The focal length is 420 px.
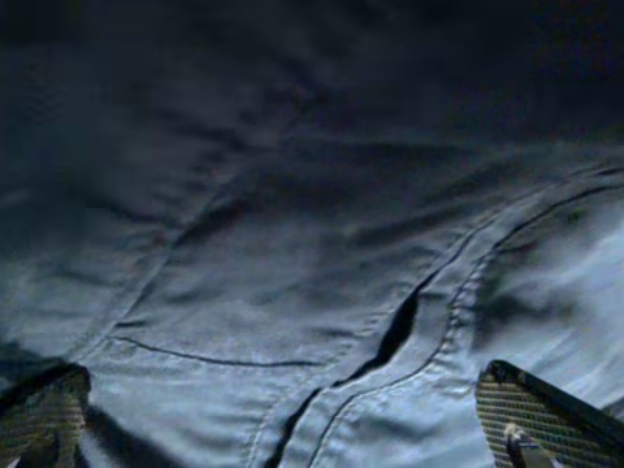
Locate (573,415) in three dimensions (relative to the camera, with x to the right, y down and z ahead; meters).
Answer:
(0.043, 0.030, 0.072)

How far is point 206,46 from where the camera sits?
6.4 cm

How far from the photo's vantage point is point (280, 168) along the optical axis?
84 millimetres

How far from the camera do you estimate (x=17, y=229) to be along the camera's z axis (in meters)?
0.068

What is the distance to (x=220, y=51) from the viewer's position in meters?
0.065

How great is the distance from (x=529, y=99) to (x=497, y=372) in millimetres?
61

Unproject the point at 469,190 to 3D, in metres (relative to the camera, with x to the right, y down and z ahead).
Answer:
(0.040, -0.011, 0.111)

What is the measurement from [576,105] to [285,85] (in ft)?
0.247

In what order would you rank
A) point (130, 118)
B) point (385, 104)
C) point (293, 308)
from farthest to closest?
point (293, 308) > point (385, 104) > point (130, 118)

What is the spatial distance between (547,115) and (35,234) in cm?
11.3

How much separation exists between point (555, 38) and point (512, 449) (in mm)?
83

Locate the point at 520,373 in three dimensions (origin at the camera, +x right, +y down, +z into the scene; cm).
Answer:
(4.2, 2.8, 8.8)

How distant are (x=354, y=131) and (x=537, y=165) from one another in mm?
58

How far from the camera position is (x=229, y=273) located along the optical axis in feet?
0.311

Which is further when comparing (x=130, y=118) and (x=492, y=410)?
(x=492, y=410)

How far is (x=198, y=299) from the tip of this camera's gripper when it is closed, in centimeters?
2.6

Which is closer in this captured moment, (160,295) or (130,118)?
(130,118)

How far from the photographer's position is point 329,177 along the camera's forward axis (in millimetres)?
91

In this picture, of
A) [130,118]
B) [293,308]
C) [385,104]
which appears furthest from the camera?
[293,308]

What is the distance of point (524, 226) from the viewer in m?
0.131

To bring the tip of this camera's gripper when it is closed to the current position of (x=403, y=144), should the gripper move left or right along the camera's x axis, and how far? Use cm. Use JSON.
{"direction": "right", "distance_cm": 2.8}

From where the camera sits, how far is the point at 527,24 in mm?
85

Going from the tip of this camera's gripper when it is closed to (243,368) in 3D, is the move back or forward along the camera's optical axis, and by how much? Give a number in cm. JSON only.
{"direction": "forward", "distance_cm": 2.4}

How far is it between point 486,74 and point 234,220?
60mm

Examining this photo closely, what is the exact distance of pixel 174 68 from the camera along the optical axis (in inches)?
2.51

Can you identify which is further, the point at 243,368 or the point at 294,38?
the point at 243,368

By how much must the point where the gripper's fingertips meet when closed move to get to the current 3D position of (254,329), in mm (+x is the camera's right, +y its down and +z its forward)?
(-7, -9, 15)
